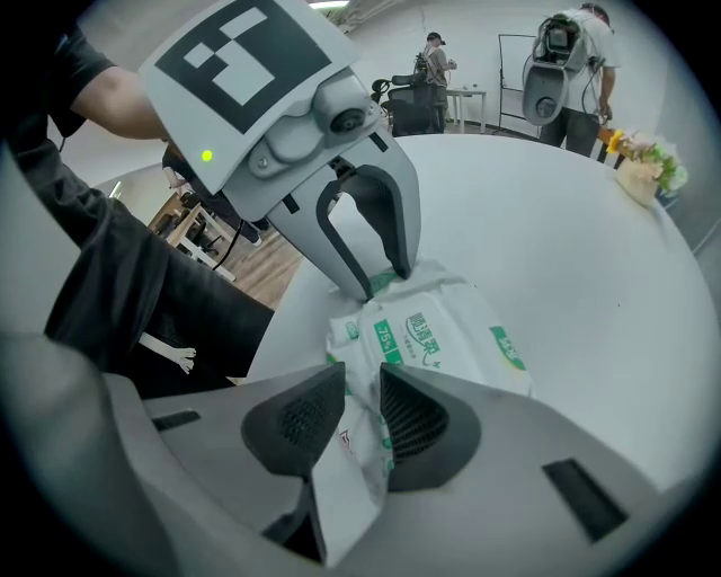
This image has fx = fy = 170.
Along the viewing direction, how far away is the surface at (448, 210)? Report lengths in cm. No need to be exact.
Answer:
Looks like 20 centimeters.
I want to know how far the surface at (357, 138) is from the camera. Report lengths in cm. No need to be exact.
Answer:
The camera is 8 centimeters from the surface at (357, 138).
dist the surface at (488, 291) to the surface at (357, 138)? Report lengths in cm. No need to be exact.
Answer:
They're about 16 centimeters apart.
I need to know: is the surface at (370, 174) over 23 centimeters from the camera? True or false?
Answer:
False
